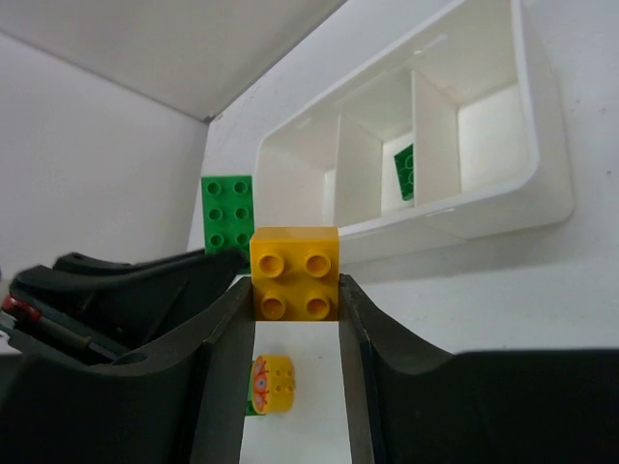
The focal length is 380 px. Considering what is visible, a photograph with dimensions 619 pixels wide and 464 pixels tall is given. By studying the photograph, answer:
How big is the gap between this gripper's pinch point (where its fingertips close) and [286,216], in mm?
284

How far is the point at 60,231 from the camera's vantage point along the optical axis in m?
0.726

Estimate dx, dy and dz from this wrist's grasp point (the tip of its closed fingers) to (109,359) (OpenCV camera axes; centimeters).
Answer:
(-10.6, 4.9, 6.0)

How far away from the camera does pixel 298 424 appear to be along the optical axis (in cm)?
40.8

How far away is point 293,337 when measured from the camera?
0.449 m

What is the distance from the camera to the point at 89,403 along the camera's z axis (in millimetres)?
43

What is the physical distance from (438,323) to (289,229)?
208 mm

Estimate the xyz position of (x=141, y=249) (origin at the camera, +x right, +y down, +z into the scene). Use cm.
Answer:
(-36.4, 3.2, 81.6)

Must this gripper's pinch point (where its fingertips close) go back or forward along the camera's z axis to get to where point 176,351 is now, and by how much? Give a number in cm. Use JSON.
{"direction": "back", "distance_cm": 7.1}

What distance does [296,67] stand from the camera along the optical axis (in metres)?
0.609

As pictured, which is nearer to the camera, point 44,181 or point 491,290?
point 491,290

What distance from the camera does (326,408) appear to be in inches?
15.00

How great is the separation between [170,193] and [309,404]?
635 millimetres

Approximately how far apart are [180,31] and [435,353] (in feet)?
2.438

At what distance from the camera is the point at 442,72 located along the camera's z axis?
0.297 metres

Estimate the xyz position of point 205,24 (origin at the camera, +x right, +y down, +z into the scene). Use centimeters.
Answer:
(-17.9, -35.6, 64.1)

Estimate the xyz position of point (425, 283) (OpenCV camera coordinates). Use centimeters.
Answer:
(9.7, 4.2, 32.5)

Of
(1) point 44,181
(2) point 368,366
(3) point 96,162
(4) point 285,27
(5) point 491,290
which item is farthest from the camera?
(3) point 96,162

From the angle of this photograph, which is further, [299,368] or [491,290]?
[299,368]

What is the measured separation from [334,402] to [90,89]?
805mm

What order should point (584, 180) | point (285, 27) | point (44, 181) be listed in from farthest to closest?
point (44, 181) → point (285, 27) → point (584, 180)

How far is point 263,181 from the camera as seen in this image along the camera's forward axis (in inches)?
16.54

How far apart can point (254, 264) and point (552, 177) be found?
0.171 metres

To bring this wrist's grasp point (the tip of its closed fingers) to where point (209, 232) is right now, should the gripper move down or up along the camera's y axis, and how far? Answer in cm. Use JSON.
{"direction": "up", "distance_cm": 2.1}

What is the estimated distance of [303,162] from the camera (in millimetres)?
452

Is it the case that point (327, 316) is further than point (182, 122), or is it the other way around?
point (182, 122)

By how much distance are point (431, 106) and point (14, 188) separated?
2.454 feet
